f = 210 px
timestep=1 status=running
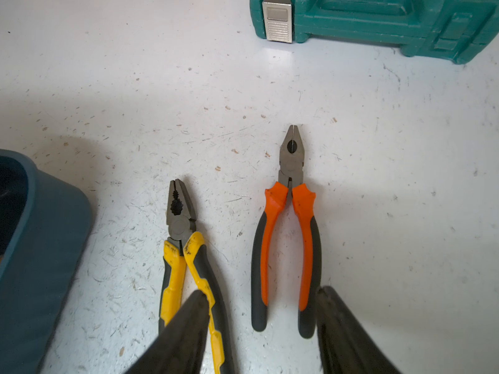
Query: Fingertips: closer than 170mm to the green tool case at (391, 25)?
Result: no
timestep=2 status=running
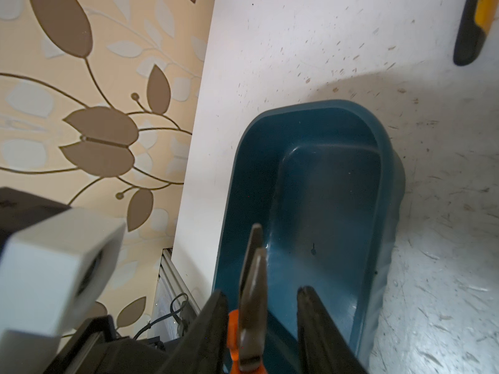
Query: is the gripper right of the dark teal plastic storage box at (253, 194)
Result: yes
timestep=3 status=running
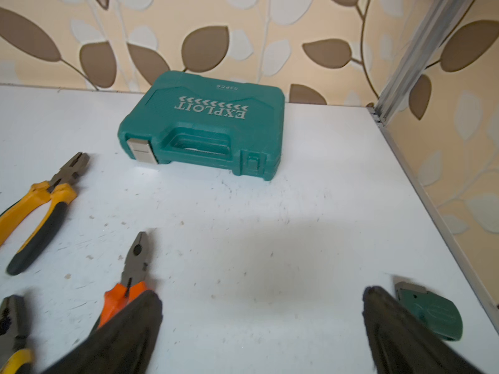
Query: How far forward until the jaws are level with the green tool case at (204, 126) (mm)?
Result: 272mm
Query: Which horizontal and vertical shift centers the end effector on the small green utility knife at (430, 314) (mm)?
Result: right 186mm and down 138mm
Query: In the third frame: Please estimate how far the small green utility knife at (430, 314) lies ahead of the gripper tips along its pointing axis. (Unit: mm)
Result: 88mm
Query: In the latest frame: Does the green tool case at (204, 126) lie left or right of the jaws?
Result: left
